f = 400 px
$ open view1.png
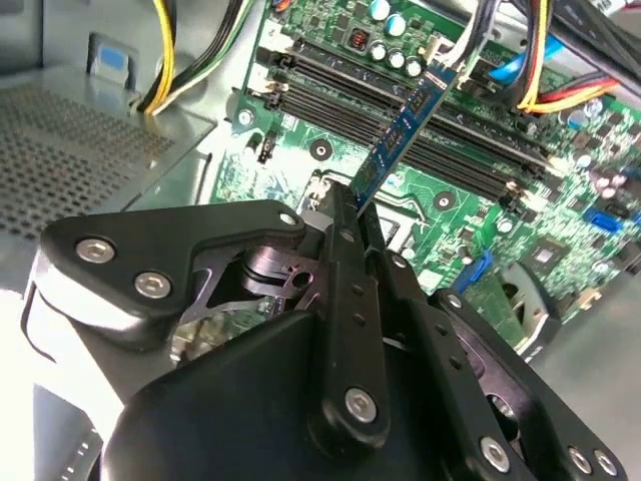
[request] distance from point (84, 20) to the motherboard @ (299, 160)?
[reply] 13.2 centimeters
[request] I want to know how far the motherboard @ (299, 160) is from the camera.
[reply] 22.1 centimeters
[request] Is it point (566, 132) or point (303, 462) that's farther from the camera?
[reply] Point (566, 132)
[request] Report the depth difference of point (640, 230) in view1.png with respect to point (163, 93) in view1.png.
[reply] 3.3 centimeters
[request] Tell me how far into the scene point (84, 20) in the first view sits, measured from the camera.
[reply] 20.3 centimeters
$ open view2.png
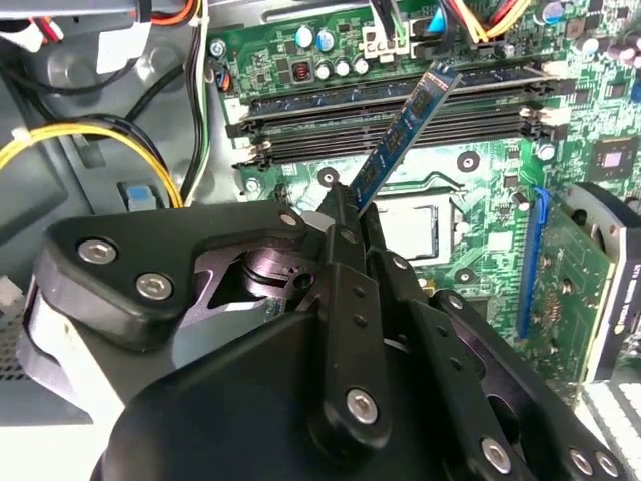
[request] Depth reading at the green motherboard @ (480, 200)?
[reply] 22.1 centimeters
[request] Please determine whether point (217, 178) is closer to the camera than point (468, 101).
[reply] No
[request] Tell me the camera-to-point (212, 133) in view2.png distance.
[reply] 22.3 centimeters
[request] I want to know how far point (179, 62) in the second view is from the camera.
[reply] 20.7 centimeters
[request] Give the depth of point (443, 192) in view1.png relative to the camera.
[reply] 22.2 centimeters
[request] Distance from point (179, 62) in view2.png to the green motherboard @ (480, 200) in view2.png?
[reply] 18.0 centimeters
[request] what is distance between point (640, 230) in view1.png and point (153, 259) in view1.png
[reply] 25.8 centimeters
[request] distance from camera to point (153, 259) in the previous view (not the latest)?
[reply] 7.8 centimeters
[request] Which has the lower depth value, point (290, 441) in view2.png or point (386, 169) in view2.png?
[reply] Point (290, 441) in view2.png
